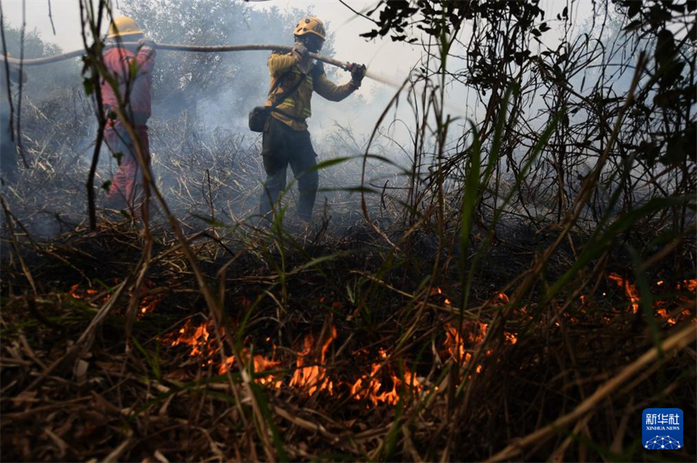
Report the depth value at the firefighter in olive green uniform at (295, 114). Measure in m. about 4.136 m
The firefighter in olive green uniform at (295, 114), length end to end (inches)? about 66.5 in
